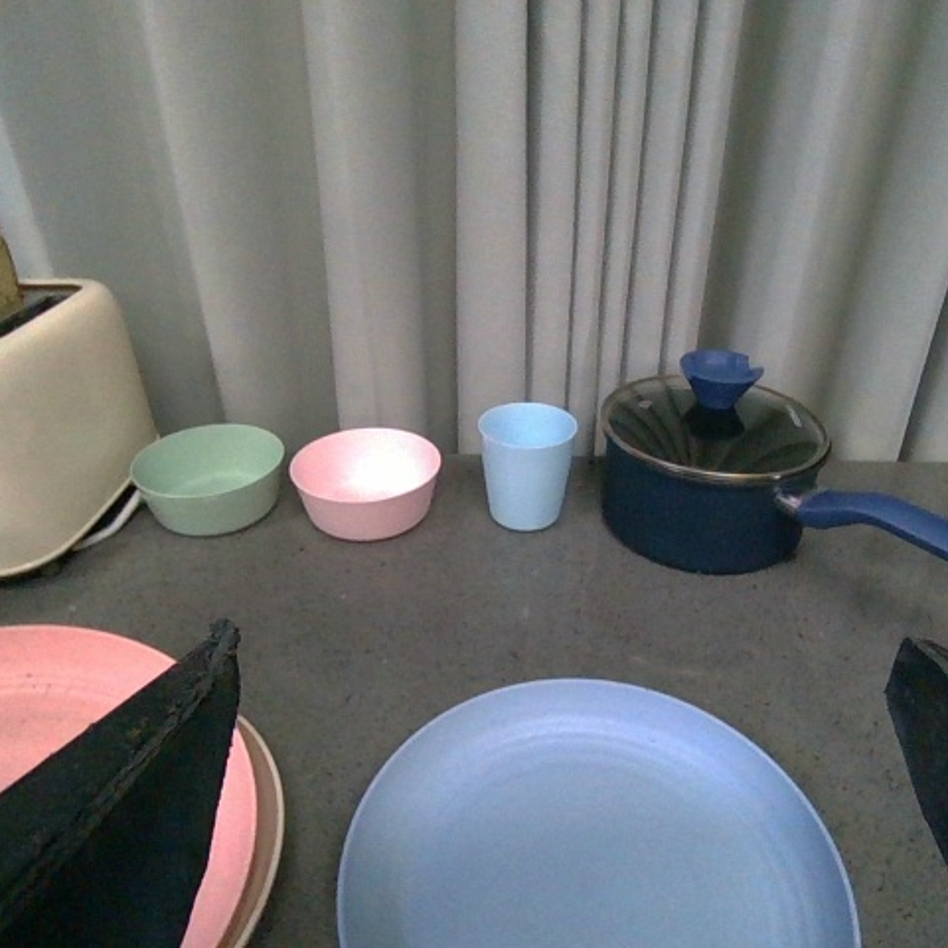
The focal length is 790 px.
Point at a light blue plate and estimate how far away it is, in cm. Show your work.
Pixel: (569, 814)
Edge pixels: (356, 813), (816, 813)
Apparent size = 816 - 356 = 460 px
Real size ~ 21.6 cm
Depth = focal length * real size / apparent size = 790 * 21.6 / 460 = 37.1 cm
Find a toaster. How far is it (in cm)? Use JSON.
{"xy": [4, 439], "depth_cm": 50.4}
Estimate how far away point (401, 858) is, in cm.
36.2
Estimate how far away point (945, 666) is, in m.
0.090
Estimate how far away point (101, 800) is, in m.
0.070
